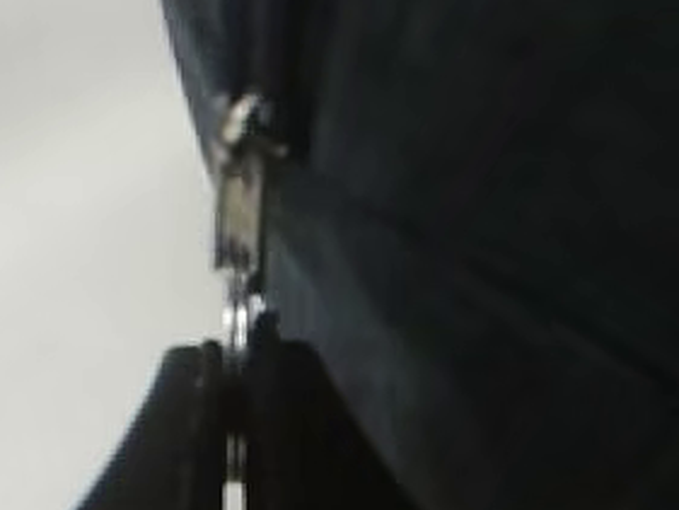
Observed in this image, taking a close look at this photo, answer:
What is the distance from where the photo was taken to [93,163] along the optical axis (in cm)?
20.2

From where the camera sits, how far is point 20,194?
19.9 centimetres

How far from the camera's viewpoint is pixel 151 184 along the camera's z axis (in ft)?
0.656

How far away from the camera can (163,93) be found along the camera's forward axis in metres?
0.208

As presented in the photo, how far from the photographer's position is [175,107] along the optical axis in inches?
8.16

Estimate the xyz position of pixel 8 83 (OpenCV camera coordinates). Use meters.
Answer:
(-0.060, -0.031, 0.210)

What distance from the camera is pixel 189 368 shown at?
0.109m

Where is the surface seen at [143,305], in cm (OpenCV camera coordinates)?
(-3.1, 0.8, 19.0)

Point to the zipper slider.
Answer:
[235,201]

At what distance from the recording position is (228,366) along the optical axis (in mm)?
111

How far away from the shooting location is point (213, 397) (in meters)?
0.104

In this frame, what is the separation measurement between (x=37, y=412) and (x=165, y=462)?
9.5 centimetres
